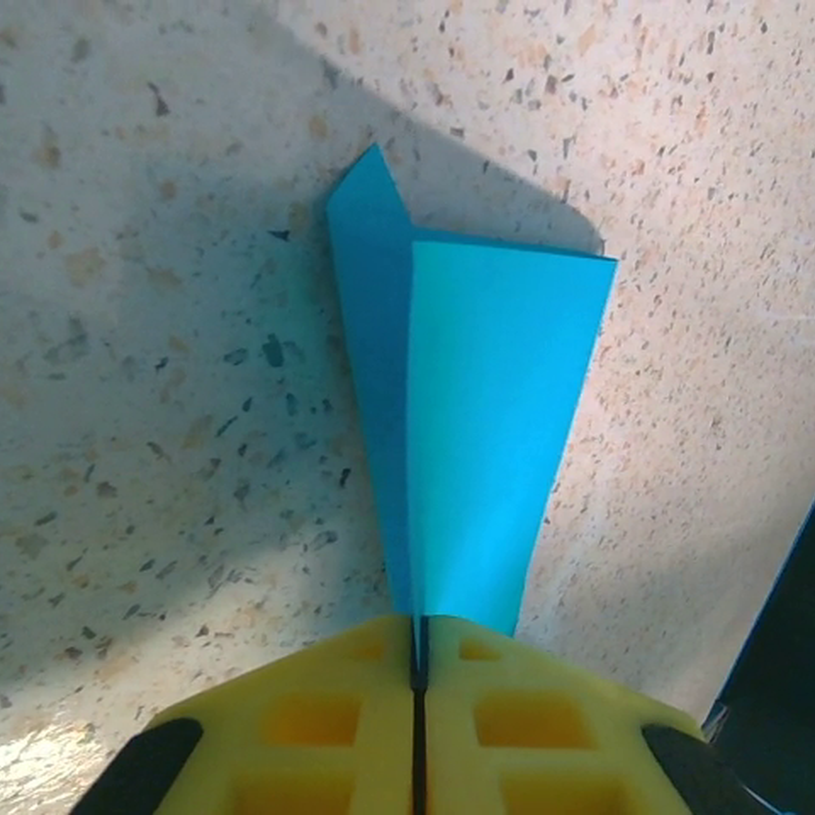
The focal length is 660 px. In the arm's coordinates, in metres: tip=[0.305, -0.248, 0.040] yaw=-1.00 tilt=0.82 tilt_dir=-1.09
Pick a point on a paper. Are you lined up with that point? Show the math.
Paper: pixel (472, 331)
Spot straight below the gripper: (294, 550)
Gap right in the picture: about 0.034 m
Gap up in the picture: about 0.031 m
Picture right, in the arm's axes = (cos(yaw), sin(yaw)) = (cos(-1.00), sin(-1.00)) = (0.540, -0.841)
Picture up, in the arm's axes = (-sin(yaw), cos(yaw)) = (0.841, 0.540)
Move = gap right * picture right + gap up * picture up = 0.034 * (0.540, -0.841) + 0.031 * (0.841, 0.540) = (0.044, -0.012) m
Target = tip + move = (0.305, -0.248) + (0.044, -0.012) = (0.349, -0.260) m
Length of the move = sqrt(0.044^2 + (-0.012)^2) = 0.046 m
Lined up (within 0.02 m)? 0.046 >= 0.02, so no
